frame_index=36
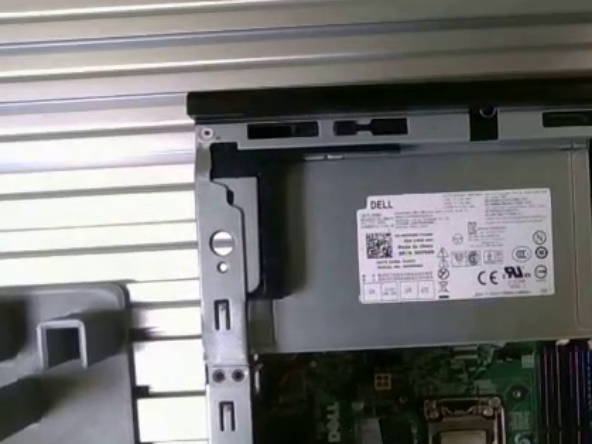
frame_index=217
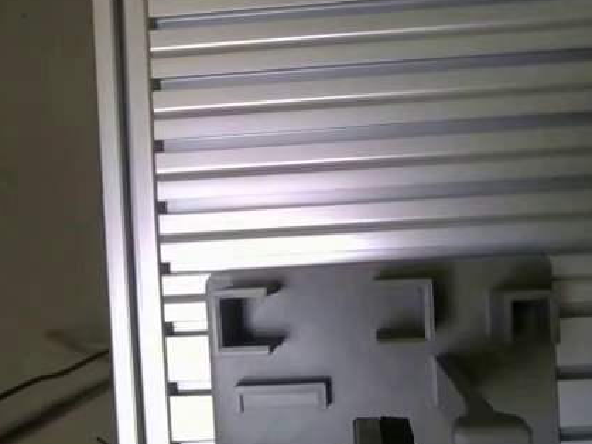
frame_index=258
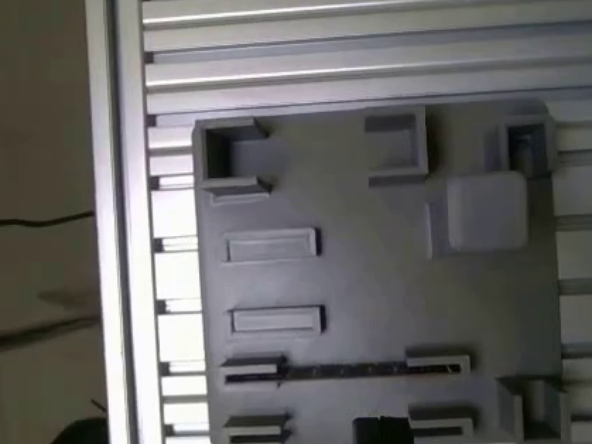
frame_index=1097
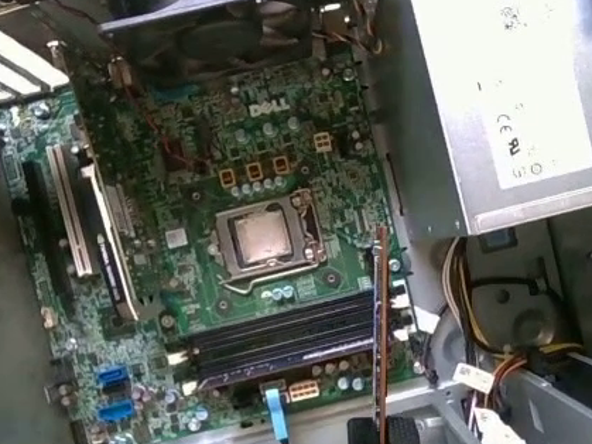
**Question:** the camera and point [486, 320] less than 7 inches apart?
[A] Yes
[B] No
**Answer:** B

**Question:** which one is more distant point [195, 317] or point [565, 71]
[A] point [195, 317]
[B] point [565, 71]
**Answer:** A

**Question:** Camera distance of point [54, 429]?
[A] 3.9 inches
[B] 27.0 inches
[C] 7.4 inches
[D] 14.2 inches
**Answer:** D

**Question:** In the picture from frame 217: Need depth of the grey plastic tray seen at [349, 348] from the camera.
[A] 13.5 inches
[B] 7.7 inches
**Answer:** A

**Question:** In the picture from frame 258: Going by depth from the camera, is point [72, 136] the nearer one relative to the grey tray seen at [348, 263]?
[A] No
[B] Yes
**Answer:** A

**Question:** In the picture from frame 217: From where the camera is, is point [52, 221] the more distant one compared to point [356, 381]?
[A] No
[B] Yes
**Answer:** B

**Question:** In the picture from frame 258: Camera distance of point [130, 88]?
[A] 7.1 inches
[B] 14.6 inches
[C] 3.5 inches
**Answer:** B

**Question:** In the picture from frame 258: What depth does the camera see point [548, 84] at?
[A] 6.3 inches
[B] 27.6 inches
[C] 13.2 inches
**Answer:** C

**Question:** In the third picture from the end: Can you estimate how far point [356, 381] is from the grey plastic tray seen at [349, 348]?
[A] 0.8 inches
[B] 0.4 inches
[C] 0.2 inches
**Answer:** A

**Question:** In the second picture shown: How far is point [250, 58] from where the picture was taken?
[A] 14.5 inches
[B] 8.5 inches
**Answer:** A

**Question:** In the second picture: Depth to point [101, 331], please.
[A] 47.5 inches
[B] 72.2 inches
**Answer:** A

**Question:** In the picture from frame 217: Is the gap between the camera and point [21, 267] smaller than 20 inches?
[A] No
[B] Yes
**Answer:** A

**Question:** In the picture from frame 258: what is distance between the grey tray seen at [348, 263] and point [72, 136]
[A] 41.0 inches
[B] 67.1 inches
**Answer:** A

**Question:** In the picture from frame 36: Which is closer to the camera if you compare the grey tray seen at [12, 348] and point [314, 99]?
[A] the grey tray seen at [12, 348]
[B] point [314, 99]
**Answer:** B

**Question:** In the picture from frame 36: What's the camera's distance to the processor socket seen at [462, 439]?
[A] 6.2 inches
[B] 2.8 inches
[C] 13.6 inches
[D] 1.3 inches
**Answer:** C

